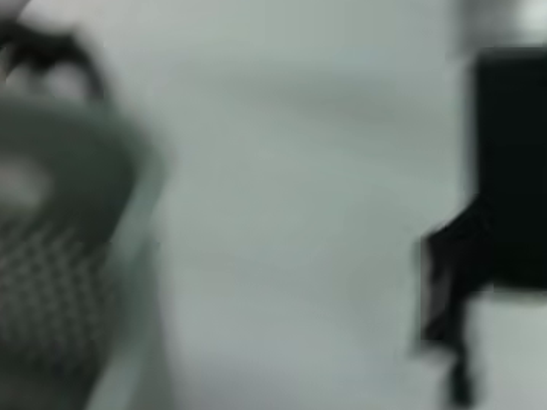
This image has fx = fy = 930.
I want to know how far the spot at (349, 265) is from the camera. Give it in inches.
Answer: About 22 in.
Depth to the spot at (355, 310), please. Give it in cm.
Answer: 53 cm.
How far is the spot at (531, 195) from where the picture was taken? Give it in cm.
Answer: The camera is 33 cm from the spot at (531, 195).
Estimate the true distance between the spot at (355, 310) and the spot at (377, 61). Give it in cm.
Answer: Looks like 26 cm.
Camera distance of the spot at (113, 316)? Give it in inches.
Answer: Around 12 in.
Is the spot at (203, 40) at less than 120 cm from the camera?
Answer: Yes
